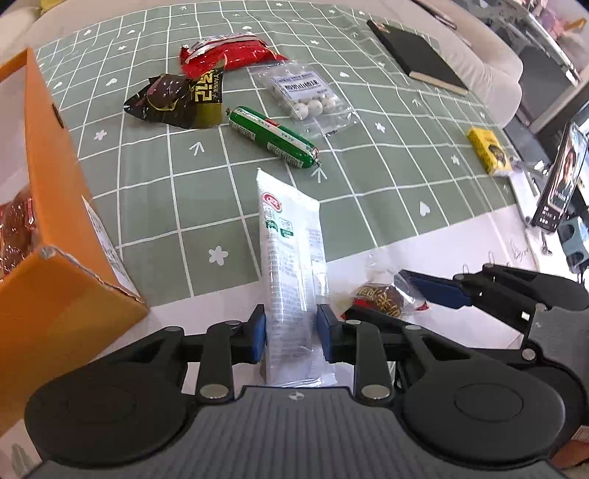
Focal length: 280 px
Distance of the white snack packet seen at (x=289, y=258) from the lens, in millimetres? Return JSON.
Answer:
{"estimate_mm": 150}
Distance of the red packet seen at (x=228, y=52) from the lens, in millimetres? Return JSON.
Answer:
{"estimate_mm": 238}
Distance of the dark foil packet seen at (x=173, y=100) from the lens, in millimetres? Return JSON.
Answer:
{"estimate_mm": 198}
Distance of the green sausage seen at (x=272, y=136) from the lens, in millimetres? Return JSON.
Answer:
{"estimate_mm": 206}
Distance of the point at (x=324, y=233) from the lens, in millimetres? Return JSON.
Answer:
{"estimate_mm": 203}
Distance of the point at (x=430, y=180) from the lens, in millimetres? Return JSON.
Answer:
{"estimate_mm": 254}
